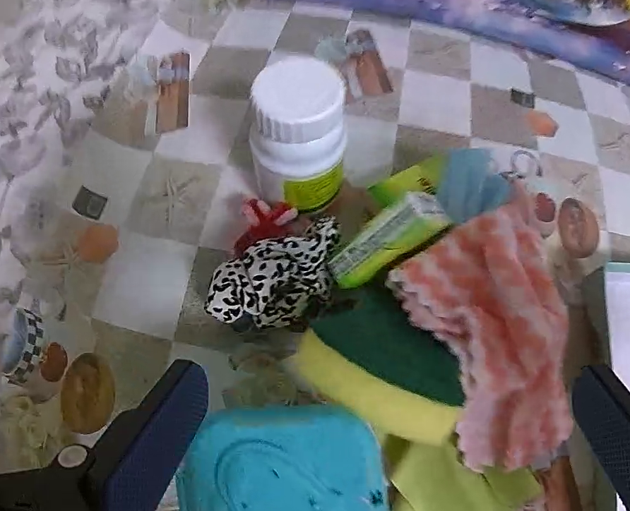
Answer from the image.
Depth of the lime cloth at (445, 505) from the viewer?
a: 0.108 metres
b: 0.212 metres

b: 0.212 metres

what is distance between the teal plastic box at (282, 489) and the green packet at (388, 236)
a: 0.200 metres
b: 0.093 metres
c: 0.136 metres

c: 0.136 metres

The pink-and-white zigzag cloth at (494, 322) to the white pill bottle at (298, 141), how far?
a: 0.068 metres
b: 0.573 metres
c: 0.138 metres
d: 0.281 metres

c: 0.138 metres

